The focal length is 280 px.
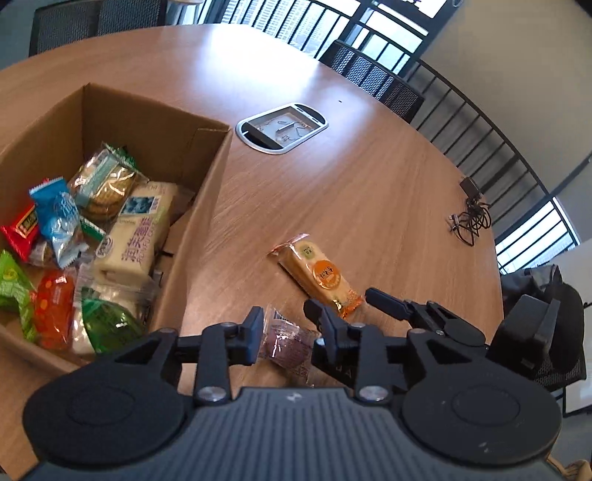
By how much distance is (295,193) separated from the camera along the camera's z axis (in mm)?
362

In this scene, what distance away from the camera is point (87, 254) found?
167 mm

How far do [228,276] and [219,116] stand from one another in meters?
0.279

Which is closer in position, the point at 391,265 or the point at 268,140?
the point at 391,265

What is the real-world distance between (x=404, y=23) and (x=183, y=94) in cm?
178.7

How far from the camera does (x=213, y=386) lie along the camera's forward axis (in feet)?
0.207

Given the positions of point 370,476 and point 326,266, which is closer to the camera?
point 370,476

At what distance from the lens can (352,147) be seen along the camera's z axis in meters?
0.522

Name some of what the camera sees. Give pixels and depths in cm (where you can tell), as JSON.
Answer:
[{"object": "metal cable hatch", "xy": [280, 127]}, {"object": "open cardboard box", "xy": [219, 177]}, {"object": "coiled cable", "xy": [472, 214]}, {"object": "orange-wrapped rice cracker pack", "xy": [320, 275], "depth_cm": 26.7}]

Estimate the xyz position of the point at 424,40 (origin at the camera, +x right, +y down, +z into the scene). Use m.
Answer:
(0.842, -1.328, 1.232)

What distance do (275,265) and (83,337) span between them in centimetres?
19.5

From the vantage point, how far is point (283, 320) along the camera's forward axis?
240 mm

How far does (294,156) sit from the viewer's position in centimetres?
41.4

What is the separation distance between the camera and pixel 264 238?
0.296 metres

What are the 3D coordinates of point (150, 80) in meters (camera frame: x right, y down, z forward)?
(-0.256, -0.302, 0.380)

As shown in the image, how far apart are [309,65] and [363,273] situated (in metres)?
0.784

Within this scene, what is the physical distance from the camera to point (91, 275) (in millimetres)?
158

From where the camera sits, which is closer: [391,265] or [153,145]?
[153,145]
